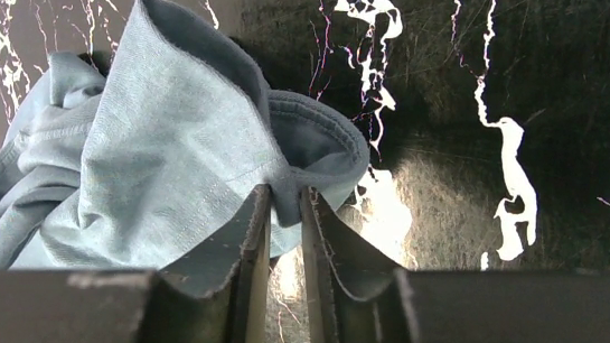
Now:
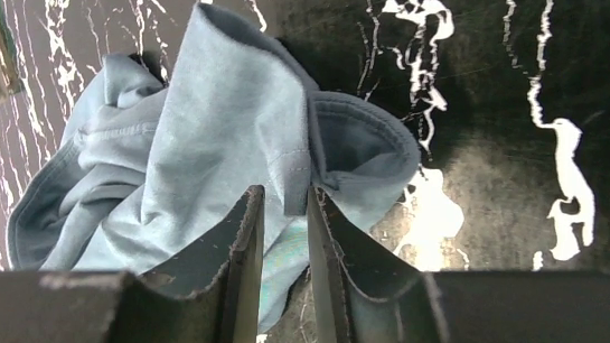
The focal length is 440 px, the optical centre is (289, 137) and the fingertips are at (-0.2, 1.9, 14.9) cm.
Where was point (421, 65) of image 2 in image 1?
[371, 64]
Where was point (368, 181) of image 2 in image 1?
[319, 180]
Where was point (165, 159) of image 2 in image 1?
[96, 156]
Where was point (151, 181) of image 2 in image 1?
[85, 180]
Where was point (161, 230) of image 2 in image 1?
[101, 234]
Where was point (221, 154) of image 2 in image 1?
[162, 155]
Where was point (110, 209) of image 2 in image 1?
[46, 212]
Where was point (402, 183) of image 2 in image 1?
[352, 183]
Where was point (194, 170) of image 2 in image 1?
[131, 170]
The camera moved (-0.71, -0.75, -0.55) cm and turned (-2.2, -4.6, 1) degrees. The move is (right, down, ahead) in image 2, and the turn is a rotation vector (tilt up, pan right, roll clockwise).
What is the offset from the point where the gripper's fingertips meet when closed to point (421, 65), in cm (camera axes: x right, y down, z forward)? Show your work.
Match in image 1: (371, 64)
Lens distortion: small
Corrected for the turn = (371, 64) rotated by (2.2, 4.6, -1) degrees = (407, 43)
Parallax in y = 43 - 65 = -22 px
Pixels from centre = 43 - 137 = -94 px
Depth = (focal length * move down - pixels from centre * move ahead) / parallax = (440 * (-0.75) - (-94) * (-0.55)) / (-22) = (-330 - 51.7) / (-22) = -381.7 / (-22) = 17.3 cm
Right of the camera = (x - centre x) * depth / focal length = (421 - 289) * 17.3 / 440 = 5.2 cm
Down from the camera = (y - centre y) * depth / focal length = (65 - 137) * 17.3 / 440 = -2.8 cm
Offset = (right, down, depth) - fingertips = (5.2, -2.8, 17.3) - (-0.2, 1.9, 14.9) = (5.4, -4.7, 2.4) cm
If I closed now, would that point be between the fingertips? no
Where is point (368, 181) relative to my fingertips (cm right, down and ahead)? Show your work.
Match in image 1: (319, 180)
Lens distortion: small
Corrected for the turn = (319, 180) rotated by (2.2, 4.6, -1) degrees = (355, 162)
Parallax in y = 162 - 181 = -19 px
Pixels from centre = 162 - 137 = 25 px
Depth = (focal length * move down - pixels from centre * move ahead) / parallax = (440 * (-0.75) - 25 * (-0.55)) / (-19) = (-330 - (-13.75)) / (-19) = -316.25 / (-19) = 16.6 cm
Right of the camera = (x - centre x) * depth / focal length = (368 - 289) * 16.6 / 440 = 3.0 cm
Down from the camera = (y - centre y) * depth / focal length = (181 - 137) * 16.6 / 440 = 1.7 cm
Offset = (right, down, depth) - fingertips = (3.0, 1.7, 16.6) - (-0.2, 1.9, 14.9) = (3.2, -0.2, 1.7) cm
If I closed now, would that point be between the fingertips? maybe
